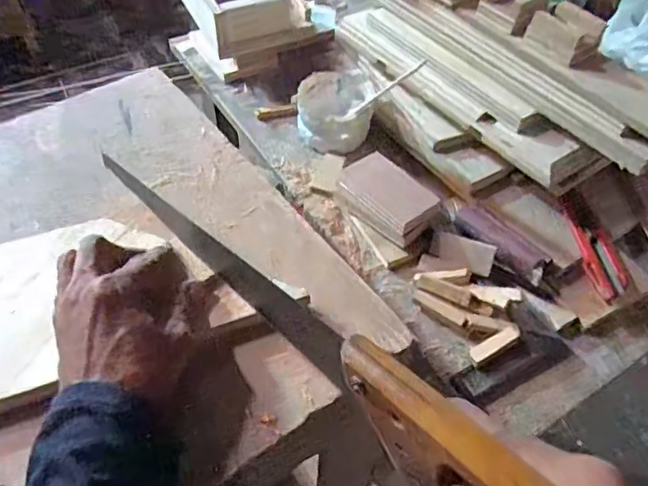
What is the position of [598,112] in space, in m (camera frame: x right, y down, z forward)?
(0.246, -0.117, 0.487)

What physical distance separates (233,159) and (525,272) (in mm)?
297

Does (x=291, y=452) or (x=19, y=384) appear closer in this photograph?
(x=19, y=384)

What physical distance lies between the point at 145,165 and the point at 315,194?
0.179 metres

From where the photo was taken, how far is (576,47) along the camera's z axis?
19.51 inches

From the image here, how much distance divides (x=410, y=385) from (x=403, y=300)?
24.7 cm

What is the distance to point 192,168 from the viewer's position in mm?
511

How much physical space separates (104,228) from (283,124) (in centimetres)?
28.9

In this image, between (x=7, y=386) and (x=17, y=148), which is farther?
(x=17, y=148)

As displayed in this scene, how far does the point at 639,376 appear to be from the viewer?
55.30 inches

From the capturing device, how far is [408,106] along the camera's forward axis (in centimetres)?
62.9

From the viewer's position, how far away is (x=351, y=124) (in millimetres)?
609

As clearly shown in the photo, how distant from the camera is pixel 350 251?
21.70 inches

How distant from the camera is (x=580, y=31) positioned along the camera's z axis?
49.6cm

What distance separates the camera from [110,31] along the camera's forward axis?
2.191 m

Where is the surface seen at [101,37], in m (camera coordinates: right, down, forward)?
(-0.896, -0.827, 2.185)

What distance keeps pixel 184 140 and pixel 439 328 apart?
1.004ft

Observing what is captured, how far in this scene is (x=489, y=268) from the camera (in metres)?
0.518

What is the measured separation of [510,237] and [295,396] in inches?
10.99

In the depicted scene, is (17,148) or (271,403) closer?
(271,403)

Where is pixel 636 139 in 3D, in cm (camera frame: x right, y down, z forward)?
(26.9, -8.9, 46.9)

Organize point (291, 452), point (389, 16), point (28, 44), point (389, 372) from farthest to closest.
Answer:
point (28, 44) → point (291, 452) → point (389, 16) → point (389, 372)

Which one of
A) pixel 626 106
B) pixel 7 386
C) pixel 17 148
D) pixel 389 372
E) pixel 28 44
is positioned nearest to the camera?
pixel 389 372
